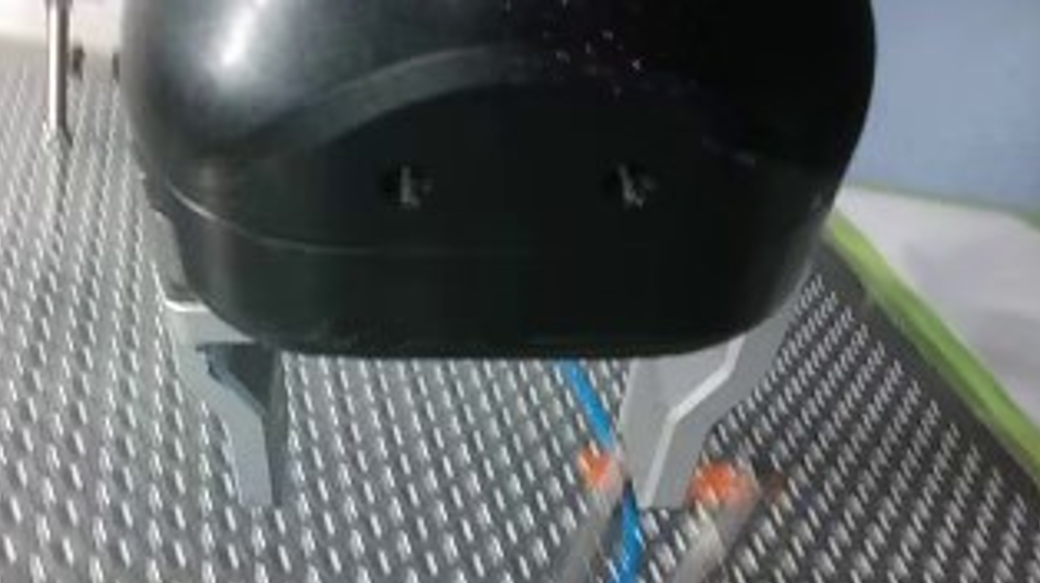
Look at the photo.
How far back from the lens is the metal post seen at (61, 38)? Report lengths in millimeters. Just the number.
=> 596
